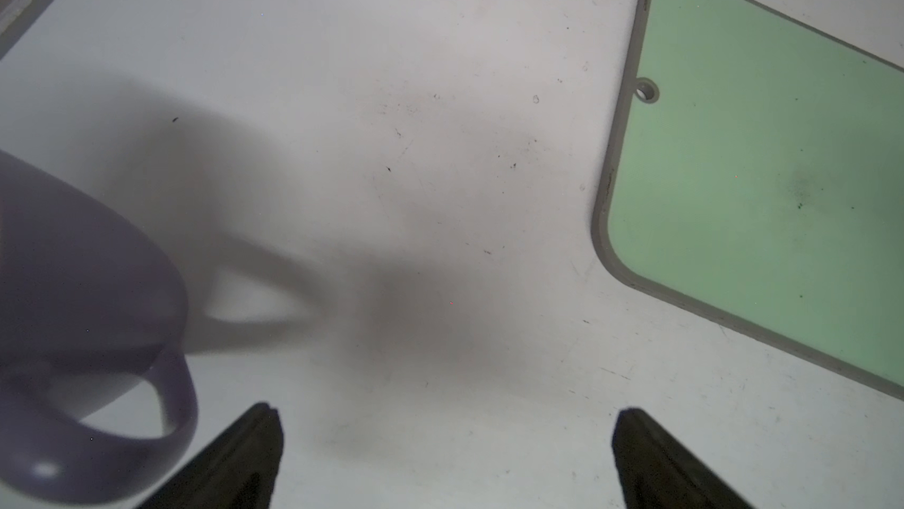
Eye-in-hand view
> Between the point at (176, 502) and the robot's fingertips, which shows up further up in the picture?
the robot's fingertips
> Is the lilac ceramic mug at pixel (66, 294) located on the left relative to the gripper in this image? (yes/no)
yes
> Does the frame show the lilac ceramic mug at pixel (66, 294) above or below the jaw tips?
above
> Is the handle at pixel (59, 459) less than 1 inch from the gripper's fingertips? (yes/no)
no
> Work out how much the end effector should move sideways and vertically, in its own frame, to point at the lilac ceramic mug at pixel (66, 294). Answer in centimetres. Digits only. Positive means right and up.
[-10, 3]
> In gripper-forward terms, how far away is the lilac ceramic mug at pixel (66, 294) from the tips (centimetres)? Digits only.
1
